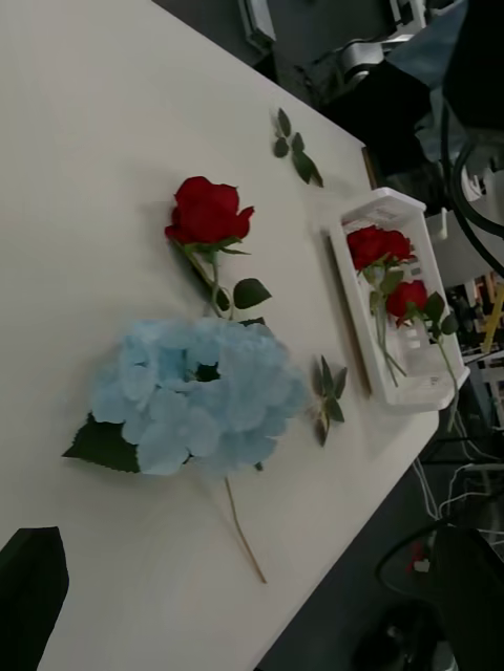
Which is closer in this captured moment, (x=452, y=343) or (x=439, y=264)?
(x=452, y=343)

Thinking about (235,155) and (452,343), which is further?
(452,343)

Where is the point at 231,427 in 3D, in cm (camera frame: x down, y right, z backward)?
(6.4, -1.3, -28.7)

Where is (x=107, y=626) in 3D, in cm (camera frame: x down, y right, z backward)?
(20.9, -10.2, -29.2)

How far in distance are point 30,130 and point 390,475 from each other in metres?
0.712

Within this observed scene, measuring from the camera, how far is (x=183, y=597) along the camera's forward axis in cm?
34.5

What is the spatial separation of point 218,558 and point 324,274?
18.21 inches

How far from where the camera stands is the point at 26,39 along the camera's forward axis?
0.343 metres

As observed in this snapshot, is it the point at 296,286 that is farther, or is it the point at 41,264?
the point at 296,286

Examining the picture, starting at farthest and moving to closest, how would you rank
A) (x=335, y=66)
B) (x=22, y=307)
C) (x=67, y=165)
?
(x=335, y=66), (x=67, y=165), (x=22, y=307)

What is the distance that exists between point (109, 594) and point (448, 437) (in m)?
3.656

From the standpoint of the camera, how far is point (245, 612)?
0.395m

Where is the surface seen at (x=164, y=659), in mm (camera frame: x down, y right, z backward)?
(255, -67, -320)

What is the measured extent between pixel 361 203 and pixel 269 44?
7.299 ft

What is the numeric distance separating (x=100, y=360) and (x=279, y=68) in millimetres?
2273

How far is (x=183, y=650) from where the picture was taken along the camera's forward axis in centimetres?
33.4

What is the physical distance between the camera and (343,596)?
1.901 metres

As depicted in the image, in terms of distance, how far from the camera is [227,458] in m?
0.314

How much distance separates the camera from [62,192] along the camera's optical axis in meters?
0.338

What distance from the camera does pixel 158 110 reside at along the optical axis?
45.3cm

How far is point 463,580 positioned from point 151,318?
0.332 meters

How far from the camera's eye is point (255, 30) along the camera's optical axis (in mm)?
2230

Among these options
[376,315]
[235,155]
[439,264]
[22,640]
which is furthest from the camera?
[439,264]
